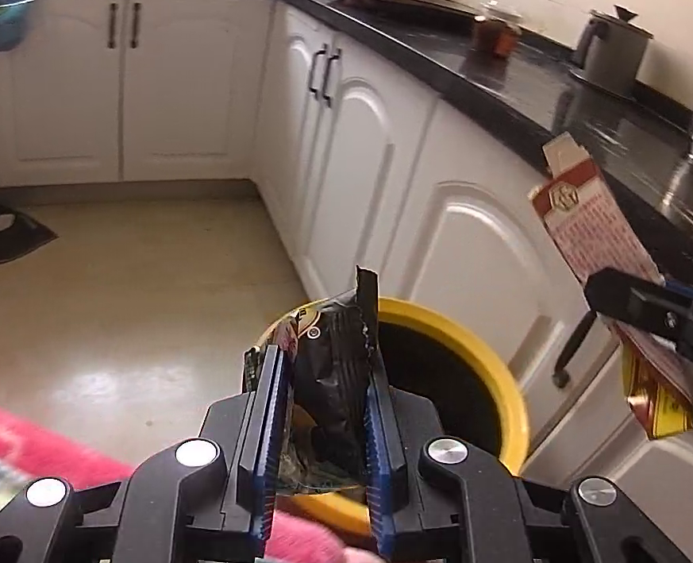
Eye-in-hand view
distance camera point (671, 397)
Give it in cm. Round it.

16

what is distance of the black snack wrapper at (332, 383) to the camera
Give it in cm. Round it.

11

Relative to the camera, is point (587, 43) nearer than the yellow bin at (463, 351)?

no

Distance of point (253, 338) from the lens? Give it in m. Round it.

1.16

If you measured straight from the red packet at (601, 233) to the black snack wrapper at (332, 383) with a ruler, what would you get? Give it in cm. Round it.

14

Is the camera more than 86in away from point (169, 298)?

no

